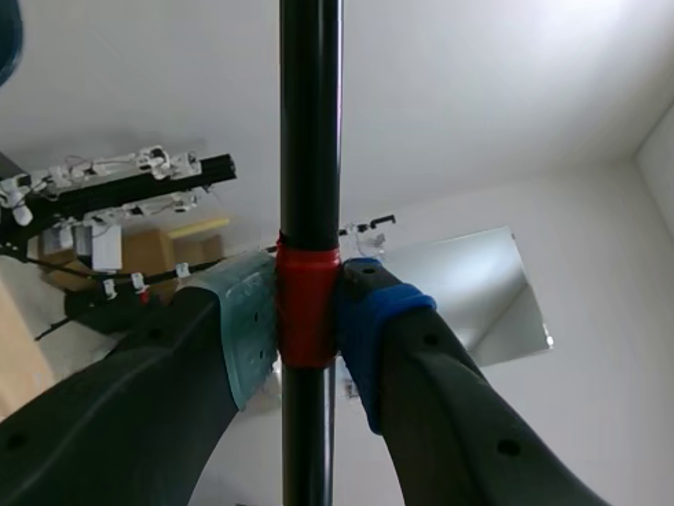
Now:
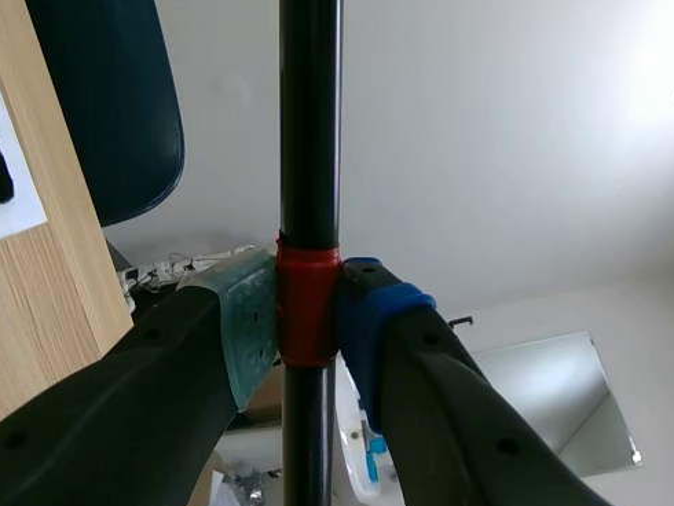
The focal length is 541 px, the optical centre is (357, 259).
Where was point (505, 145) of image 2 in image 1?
[427, 31]
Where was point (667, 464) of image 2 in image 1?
[576, 347]
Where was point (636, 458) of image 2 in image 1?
[549, 342]
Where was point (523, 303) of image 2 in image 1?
[447, 200]
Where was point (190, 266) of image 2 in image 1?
[91, 170]
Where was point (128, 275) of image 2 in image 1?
[20, 182]
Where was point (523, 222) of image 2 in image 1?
[446, 116]
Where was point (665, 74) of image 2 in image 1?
out of view
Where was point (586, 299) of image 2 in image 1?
[508, 194]
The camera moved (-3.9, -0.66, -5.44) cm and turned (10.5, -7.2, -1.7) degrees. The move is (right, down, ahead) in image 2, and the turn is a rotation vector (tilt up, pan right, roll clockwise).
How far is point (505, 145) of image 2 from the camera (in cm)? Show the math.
In image 1: (427, 31)
Lens distortion: small
Corrected for the turn = (427, 31) rotated by (-10.5, 7.2, 1.7) degrees = (497, 140)
Disparity in x = 497 − 505 = -8 px, too small to triangulate
Estimated depth ≈ 159.5 cm
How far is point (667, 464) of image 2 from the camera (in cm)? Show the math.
In image 1: (576, 347)
Lens distortion: small
Corrected for the turn = (576, 347) rotated by (-10.5, 7.2, 1.7) degrees = (669, 471)
Disparity in y = 471 − 464 = 7 px, too small to triangulate
Estimated depth ≈ 195.7 cm
